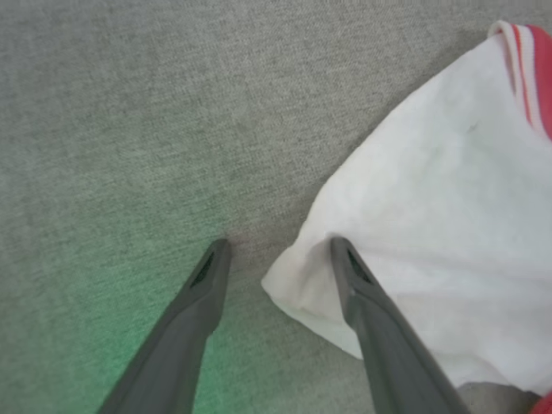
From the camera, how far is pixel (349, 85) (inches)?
4.5 inches from the camera.
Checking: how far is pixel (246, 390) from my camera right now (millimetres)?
Maybe 109 millimetres.
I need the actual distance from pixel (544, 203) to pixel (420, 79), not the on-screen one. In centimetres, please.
About 7.2 centimetres apart.
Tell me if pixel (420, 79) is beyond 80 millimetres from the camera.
Yep
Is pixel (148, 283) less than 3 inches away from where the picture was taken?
Nope
